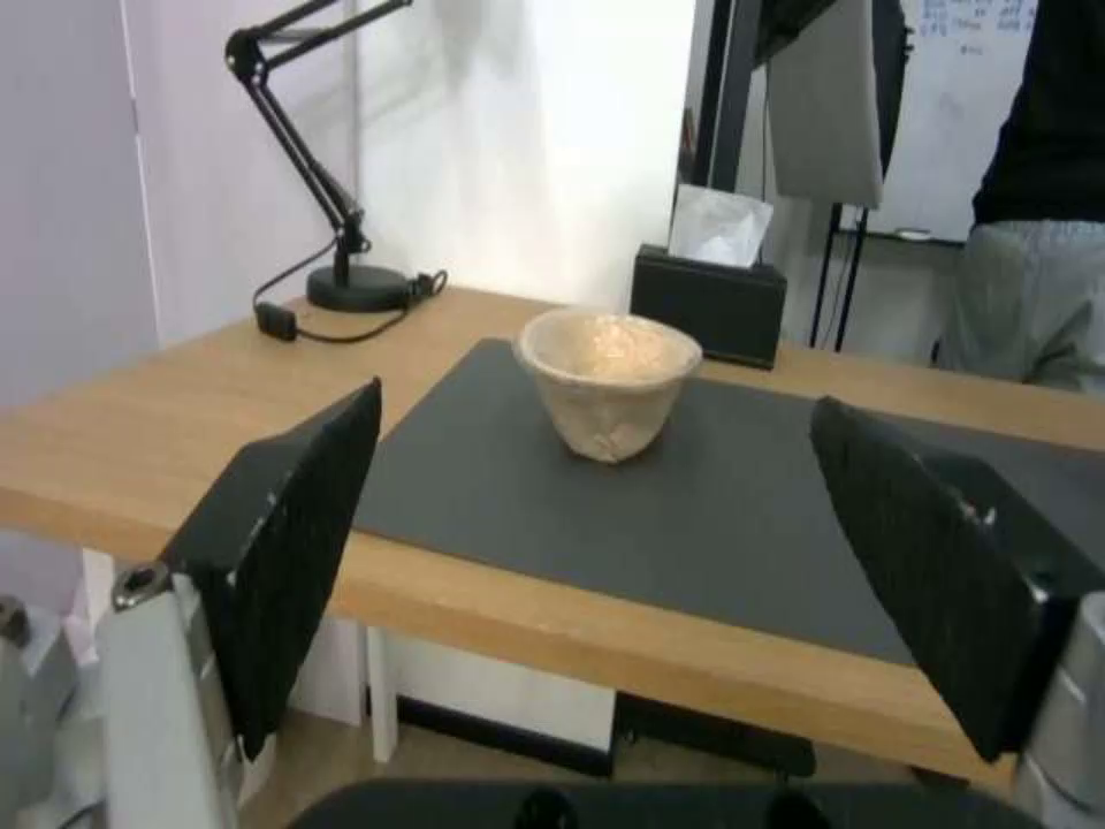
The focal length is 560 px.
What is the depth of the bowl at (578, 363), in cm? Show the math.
Physical span: about 13.4 cm
Opposite edges: (522, 331), (668, 415)
Span in the image = sqrt((668 - 522)^2 + (415 - 331)^2) = 168 px
Depth = focal length * physical span / span in the image = 560 * 13.4 / 168 = 44.7 cm
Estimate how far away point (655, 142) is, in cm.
86.1
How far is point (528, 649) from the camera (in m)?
0.32
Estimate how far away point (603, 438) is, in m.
0.45
